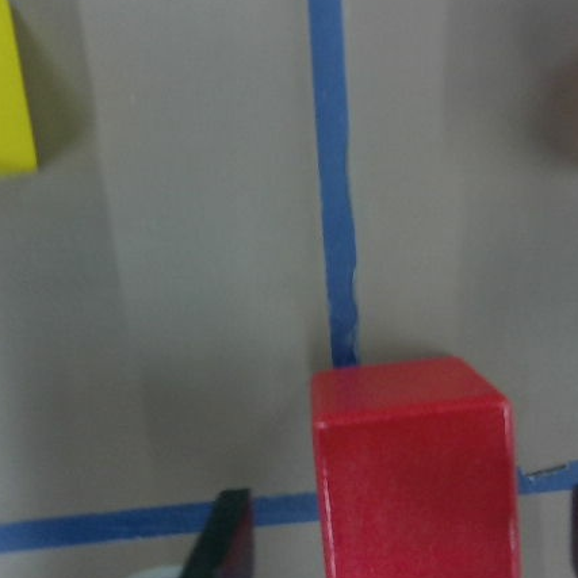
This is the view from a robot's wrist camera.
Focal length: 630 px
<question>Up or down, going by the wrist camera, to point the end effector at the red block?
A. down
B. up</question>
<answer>B. up</answer>
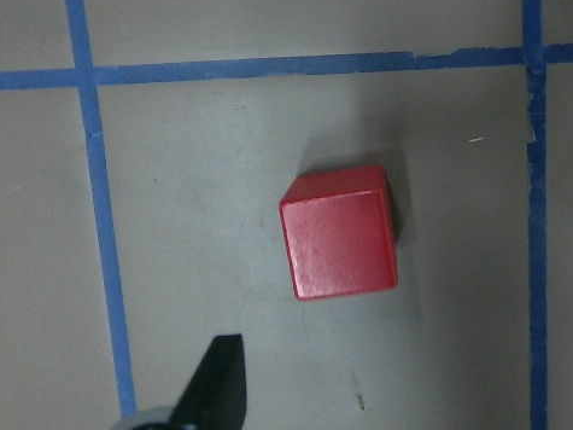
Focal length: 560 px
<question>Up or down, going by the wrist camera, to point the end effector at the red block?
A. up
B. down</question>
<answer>A. up</answer>
